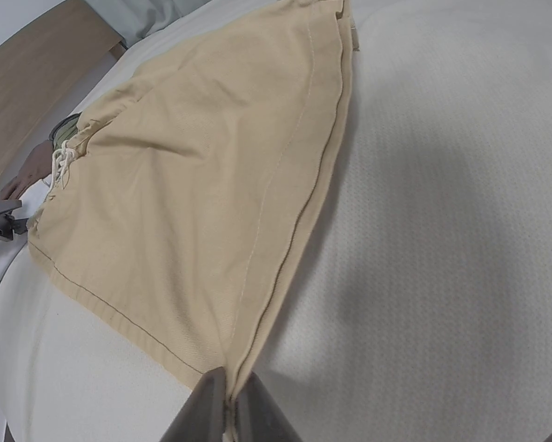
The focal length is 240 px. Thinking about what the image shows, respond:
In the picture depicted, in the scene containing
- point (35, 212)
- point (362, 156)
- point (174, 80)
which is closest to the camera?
point (362, 156)

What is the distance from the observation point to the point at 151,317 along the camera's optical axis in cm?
10.6

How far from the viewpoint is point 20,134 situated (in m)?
0.601

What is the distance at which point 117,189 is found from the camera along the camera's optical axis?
176mm

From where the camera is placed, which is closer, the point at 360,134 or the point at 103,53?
the point at 360,134

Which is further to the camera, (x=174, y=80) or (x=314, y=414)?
(x=174, y=80)

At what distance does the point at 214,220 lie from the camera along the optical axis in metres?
0.123

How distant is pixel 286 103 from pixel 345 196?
0.070 m

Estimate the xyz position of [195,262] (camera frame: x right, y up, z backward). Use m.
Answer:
(-0.040, -0.021, -0.115)

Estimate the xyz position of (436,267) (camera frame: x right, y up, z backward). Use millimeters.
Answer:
(60, -15, -81)

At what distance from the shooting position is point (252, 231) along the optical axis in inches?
4.37

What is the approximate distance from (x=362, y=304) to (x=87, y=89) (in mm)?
1397

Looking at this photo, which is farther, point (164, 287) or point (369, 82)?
point (369, 82)

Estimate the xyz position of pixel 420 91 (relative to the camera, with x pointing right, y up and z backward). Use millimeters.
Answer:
(84, 73, -123)

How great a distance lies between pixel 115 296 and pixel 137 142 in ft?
0.461

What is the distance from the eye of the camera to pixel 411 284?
0.269ft

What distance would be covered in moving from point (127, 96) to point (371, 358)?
13.00 inches

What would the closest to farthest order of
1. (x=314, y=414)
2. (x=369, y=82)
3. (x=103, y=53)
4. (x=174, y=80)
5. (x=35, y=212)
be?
(x=314, y=414)
(x=369, y=82)
(x=174, y=80)
(x=35, y=212)
(x=103, y=53)

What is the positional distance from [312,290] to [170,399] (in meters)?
0.082

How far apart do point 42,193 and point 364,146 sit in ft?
1.697

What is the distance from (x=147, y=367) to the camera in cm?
9.6

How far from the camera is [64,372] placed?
0.112 m

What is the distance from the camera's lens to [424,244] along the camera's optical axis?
0.284ft
